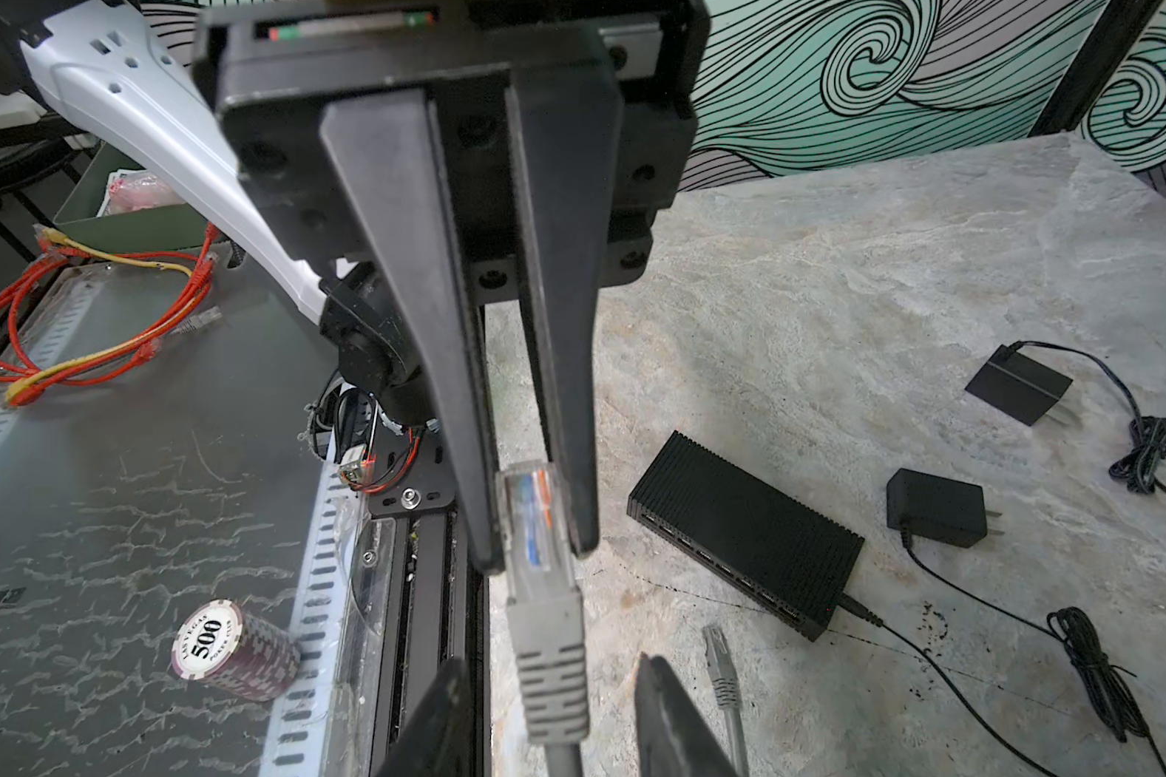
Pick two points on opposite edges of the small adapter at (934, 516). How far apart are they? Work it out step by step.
Actual size ≈ 4.0 cm
Edge pixels: (930, 538), (944, 477)
Size in pixels = √((944 - 930)² + (538 - 477)²) = 63 px
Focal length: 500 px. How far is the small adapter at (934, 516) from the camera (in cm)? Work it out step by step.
Depth = focal length × actual size / size in pixels = 500 × 4.0 / 63 = 31.7 cm
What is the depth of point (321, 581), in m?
0.37
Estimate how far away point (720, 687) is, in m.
0.30
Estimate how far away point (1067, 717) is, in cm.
28.2
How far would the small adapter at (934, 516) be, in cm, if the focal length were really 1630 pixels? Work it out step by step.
Depth = focal length × actual size / size in pixels = 1630 × 4.0 / 63 = 103.5 cm
